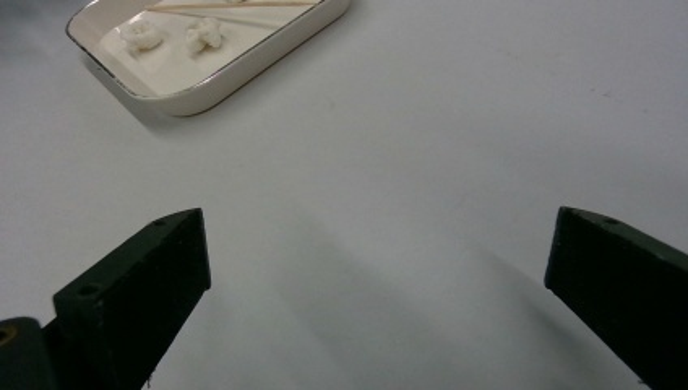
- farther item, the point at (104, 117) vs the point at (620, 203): The point at (104, 117)
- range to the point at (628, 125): 138 millimetres
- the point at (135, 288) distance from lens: 63 millimetres
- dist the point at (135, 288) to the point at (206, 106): 135 millimetres
